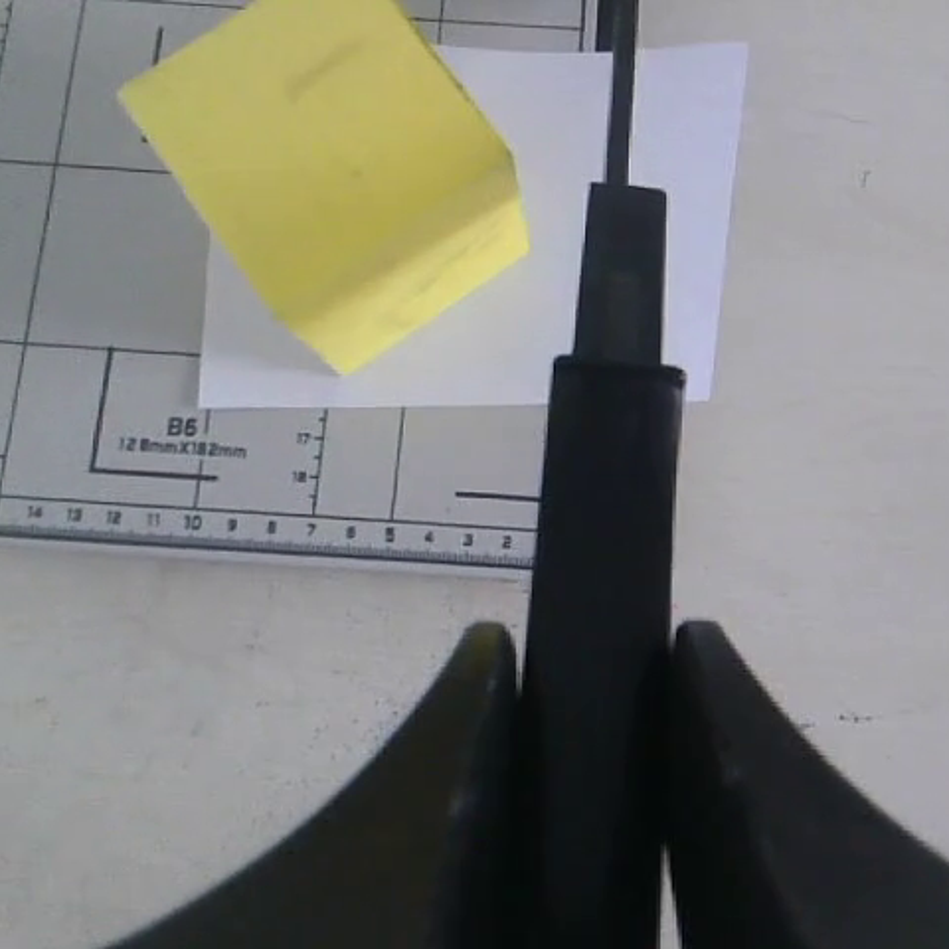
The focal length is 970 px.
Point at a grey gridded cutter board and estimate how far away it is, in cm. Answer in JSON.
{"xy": [89, 443], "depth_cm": 25.2}
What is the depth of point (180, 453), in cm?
25.1
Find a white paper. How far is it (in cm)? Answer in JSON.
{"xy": [489, 350], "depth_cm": 25.5}
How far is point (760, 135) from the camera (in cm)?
30.4
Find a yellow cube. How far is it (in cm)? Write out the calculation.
Location: (327, 147)
Edge pixels: (221, 242), (454, 79)
Span in the image = √((454 - 221)² + (242 - 79)²) = 284 px
Actual span ≈ 5.9 cm
Distance = focal length · actual span / span in the image = 970 · 5.9 / 284 = 20.2 cm
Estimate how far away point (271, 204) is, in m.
0.20
